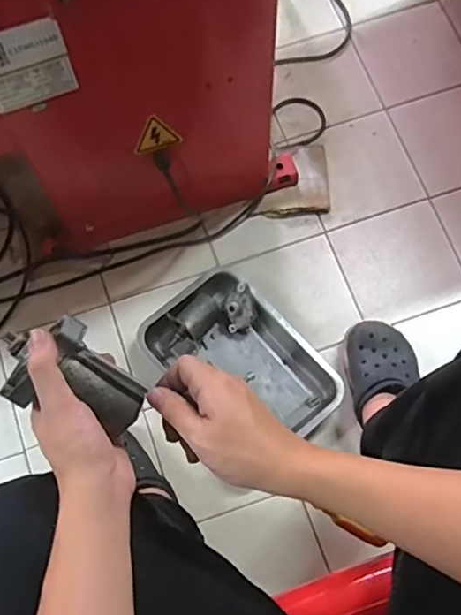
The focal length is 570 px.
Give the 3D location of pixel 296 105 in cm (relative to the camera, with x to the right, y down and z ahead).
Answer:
(12.8, -38.5, 117.5)

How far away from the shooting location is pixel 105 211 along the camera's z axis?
3.275 feet

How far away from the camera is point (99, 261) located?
1.047 meters

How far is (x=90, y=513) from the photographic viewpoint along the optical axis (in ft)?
1.162

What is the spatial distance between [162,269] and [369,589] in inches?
27.60

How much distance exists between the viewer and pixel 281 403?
944 mm

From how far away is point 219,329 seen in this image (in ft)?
3.254

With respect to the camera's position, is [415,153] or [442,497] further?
[415,153]

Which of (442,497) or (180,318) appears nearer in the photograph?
(442,497)

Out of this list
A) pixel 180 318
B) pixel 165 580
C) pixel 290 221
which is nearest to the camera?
pixel 165 580

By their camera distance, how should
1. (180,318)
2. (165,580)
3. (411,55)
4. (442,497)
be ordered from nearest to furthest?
1. (442,497)
2. (165,580)
3. (180,318)
4. (411,55)

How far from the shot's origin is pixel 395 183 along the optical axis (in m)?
1.110

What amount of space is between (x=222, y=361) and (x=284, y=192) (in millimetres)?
341

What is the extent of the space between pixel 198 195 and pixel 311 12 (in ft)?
1.593

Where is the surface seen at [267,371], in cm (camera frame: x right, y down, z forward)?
(6.2, 11.1, 96.8)

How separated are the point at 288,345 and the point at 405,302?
227 mm

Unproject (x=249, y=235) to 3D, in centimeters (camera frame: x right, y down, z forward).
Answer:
(3.4, -12.5, 105.8)

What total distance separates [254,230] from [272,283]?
10.9cm

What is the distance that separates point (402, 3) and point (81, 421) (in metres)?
1.214

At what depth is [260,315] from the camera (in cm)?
98.9

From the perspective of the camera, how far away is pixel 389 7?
1.258 meters

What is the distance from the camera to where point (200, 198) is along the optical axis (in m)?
1.085

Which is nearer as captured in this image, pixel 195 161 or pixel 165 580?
pixel 165 580
